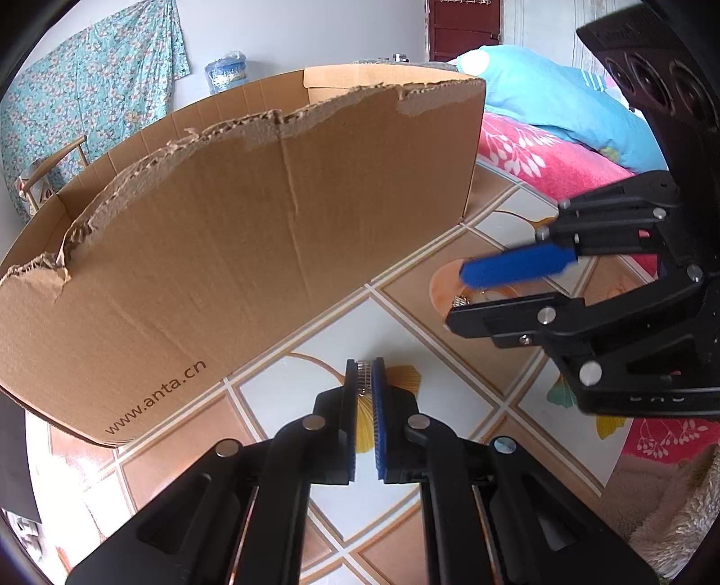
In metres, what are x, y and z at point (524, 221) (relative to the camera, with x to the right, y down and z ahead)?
(0.138, -0.069, 0.196)

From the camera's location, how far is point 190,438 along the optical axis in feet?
0.359

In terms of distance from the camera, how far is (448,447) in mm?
66

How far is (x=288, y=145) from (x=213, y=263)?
48 millimetres

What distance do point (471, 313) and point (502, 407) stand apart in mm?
51

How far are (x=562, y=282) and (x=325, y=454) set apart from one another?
185 millimetres

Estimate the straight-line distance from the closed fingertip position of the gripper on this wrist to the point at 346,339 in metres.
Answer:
0.022

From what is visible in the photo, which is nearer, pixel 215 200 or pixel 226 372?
pixel 215 200

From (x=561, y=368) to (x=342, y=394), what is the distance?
75 mm

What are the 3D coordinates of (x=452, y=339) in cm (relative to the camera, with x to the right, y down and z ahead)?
(4.8, 1.9, 13.9)

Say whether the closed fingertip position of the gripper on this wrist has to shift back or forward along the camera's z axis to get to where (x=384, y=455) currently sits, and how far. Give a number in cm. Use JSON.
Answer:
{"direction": "back", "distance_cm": 6.1}

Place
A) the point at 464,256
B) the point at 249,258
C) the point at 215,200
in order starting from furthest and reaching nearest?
the point at 464,256
the point at 249,258
the point at 215,200

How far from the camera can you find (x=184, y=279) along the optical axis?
8.3cm

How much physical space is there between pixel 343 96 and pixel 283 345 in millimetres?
120

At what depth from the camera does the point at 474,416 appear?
0.368 feet

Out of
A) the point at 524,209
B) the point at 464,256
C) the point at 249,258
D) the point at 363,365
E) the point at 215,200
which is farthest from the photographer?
the point at 524,209

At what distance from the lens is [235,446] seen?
2.52 inches

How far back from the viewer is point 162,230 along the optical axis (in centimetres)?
6.6

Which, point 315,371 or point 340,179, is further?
point 315,371

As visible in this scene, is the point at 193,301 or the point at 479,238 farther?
the point at 479,238

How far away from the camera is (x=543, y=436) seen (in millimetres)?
100

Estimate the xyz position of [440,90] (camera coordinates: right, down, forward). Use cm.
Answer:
(3.8, -10.2, 9.9)

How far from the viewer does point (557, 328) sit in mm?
72

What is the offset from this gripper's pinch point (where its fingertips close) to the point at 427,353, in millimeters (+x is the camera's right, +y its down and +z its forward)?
(34, -9, 4)

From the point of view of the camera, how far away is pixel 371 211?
0.127 meters

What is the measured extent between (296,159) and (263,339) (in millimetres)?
88

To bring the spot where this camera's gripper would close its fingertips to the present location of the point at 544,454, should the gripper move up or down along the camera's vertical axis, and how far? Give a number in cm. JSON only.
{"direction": "down", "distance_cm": 3.6}
